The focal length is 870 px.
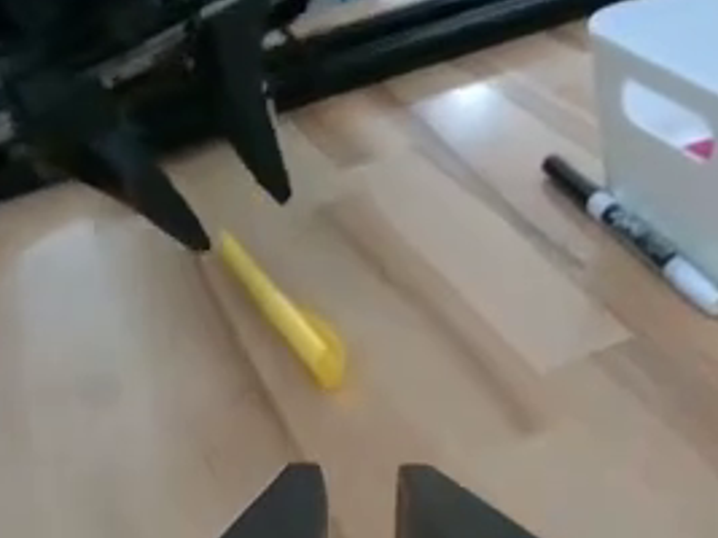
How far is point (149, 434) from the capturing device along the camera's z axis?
0.330m

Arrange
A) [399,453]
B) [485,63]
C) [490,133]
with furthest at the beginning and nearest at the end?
[485,63]
[490,133]
[399,453]

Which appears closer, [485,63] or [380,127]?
[380,127]

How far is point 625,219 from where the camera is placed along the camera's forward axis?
39.5 cm

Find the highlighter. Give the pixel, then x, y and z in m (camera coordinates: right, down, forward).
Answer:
(286, 313), at (-0.031, 0.019, 0.366)

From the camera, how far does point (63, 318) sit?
1.341ft

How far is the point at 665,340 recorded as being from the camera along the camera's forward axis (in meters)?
0.336

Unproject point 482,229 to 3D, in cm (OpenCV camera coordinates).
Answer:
(5.7, -1.7, 42.2)

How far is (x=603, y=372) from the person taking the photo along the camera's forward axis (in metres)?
0.326

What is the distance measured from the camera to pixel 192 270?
0.430 meters

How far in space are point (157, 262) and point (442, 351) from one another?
6.58 inches

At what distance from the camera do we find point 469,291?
0.381 metres

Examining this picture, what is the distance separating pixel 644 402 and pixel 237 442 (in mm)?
145

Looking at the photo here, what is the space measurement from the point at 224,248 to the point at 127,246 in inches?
2.52

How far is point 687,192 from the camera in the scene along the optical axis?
0.356 meters

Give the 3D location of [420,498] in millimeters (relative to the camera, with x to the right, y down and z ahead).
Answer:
(7, 25, 94)

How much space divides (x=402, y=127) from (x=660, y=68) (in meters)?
0.206

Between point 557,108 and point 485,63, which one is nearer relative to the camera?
point 557,108
